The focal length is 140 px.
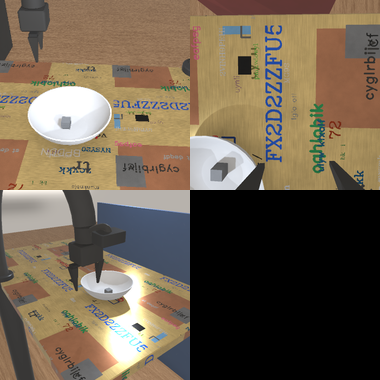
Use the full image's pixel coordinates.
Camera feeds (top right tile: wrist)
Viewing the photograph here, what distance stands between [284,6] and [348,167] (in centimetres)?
67.9

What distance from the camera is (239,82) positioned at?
0.249m

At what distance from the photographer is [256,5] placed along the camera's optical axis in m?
0.639

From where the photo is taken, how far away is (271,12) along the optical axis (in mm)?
703

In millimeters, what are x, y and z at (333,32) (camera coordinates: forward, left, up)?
(223, -81, 104)

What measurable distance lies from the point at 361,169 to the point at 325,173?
0.062 m

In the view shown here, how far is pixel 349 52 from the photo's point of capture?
22.4 centimetres

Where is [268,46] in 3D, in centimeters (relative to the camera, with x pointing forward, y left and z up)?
(23.6, 2.8, 8.4)

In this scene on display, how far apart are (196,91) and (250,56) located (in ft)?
0.384

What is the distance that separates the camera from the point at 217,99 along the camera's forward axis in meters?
0.257

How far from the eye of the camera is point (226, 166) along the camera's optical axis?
0.849 feet

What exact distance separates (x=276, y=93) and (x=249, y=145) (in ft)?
0.345

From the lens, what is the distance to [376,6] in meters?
0.824

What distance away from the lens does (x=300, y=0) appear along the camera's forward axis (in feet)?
1.908
